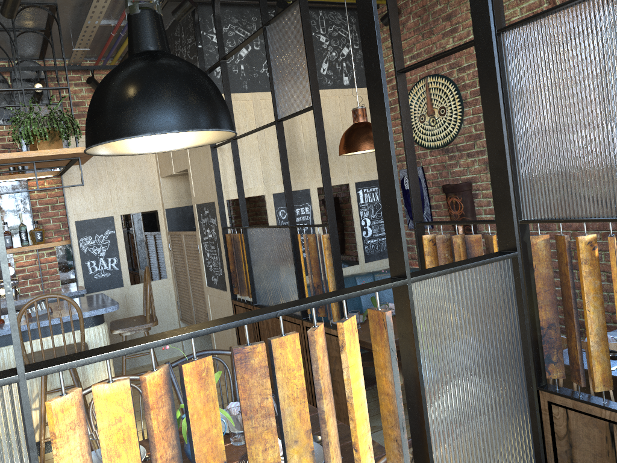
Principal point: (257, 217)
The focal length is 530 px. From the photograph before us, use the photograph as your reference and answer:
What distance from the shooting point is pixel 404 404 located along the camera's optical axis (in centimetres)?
386

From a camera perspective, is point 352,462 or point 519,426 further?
point 352,462

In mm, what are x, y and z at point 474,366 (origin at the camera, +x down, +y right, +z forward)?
(330, 480, 1177)

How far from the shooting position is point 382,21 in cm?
449

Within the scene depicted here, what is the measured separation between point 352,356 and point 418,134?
12.9ft

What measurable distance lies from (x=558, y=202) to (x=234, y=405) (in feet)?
4.84

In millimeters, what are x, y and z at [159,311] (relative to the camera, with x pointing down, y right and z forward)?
(1039, -1080, 5858)

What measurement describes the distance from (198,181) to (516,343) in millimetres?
3741

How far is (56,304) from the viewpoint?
4457mm

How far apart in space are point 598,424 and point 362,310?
9.74ft

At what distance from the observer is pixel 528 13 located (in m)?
3.63

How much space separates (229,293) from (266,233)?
926mm

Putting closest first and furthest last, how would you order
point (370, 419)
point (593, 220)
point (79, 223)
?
1. point (593, 220)
2. point (370, 419)
3. point (79, 223)

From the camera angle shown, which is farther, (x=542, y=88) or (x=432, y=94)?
(x=432, y=94)

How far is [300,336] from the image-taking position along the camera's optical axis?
3427mm

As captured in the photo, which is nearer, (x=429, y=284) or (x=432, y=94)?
(x=429, y=284)

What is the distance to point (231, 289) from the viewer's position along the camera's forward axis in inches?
173

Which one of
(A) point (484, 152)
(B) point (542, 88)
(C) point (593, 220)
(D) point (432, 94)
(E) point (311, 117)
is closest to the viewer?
(C) point (593, 220)

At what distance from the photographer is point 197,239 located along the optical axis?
4.96 m

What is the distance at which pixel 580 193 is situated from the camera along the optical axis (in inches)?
65.6

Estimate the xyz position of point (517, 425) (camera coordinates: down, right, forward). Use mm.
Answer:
(483, 604, 1232)

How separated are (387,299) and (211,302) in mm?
1576

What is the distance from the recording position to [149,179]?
584cm
